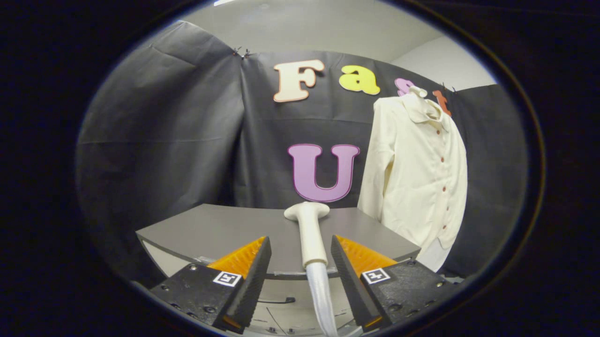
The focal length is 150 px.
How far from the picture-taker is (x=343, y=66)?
26.23 inches

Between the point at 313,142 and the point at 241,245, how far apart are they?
56.8cm

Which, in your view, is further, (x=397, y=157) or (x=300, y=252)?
(x=397, y=157)

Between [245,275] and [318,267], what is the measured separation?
0.309ft

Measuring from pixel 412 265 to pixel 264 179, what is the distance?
66.8 cm

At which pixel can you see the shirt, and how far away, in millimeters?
[417,177], 314 millimeters

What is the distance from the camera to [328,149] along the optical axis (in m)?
0.671

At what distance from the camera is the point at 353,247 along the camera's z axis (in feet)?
0.382

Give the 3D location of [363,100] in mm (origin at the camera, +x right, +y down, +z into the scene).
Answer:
(312, -445, 671)

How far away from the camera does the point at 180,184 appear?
0.381m

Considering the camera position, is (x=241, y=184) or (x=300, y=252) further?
(x=241, y=184)

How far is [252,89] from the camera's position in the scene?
2.093 ft

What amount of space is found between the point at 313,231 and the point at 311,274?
0.287ft

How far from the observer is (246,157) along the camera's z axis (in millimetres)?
635

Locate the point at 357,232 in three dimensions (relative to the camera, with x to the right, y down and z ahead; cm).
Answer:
(10.7, 13.1, 26.8)

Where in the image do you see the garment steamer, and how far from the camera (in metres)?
(311,234), 0.207 metres

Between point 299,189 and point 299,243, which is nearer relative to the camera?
point 299,243

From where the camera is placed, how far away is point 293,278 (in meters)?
0.148

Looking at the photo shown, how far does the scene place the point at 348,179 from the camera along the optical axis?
2.196 ft

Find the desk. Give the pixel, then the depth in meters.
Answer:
(211, 229), 0.250 meters
